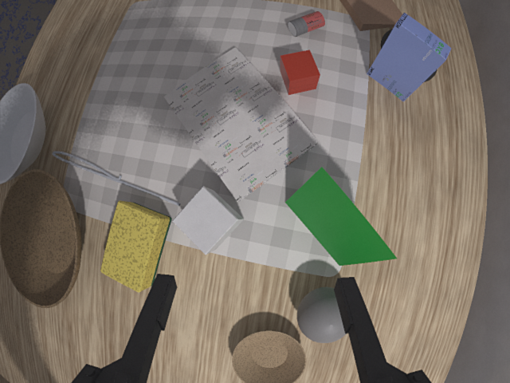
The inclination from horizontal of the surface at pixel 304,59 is 0°.
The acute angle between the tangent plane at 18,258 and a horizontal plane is 43°.
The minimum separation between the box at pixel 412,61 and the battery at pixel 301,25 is 0.092 m.
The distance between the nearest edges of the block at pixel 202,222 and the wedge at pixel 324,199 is 0.054 m.
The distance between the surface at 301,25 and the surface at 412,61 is 0.162 m.
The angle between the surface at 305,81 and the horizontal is 89°.
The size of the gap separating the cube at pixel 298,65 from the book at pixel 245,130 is 0.012 m.
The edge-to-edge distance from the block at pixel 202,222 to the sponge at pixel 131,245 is 0.021 m.
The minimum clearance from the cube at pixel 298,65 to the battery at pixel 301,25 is 0.048 m.
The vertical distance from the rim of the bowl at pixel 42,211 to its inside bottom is 0.046 m.
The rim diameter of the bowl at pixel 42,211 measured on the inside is 0.202 m.
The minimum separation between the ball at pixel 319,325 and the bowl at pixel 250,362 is 0.015 m.
